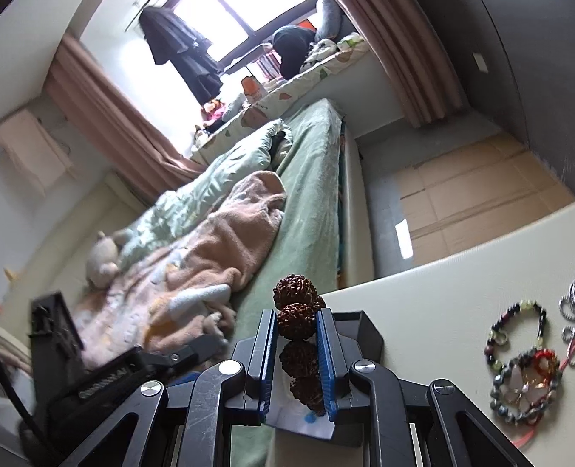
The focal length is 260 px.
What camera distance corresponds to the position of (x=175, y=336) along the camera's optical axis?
33.2 centimetres

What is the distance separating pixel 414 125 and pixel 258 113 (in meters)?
0.98

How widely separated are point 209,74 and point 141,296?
2005 mm

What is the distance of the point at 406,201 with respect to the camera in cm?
104.5

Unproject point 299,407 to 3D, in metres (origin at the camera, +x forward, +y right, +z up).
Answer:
(0.217, 0.011, -0.171)

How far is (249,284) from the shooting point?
0.46 m

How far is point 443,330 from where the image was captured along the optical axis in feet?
0.66

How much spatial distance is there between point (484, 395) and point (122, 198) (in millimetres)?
2630

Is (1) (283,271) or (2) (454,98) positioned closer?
(1) (283,271)

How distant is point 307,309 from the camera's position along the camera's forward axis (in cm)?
11.6

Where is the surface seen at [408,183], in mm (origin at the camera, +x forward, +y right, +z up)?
(1116, 558, 242)

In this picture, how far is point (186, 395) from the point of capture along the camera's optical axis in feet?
0.22

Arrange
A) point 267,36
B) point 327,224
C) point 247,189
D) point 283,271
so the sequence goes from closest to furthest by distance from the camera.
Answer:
point 283,271 < point 327,224 < point 247,189 < point 267,36

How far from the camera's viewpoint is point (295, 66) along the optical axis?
1.56 m

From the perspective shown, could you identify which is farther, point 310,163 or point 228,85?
point 228,85

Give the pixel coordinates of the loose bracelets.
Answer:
(520,362)

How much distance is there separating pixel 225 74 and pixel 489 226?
1.77 m

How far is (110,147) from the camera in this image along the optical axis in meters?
1.75
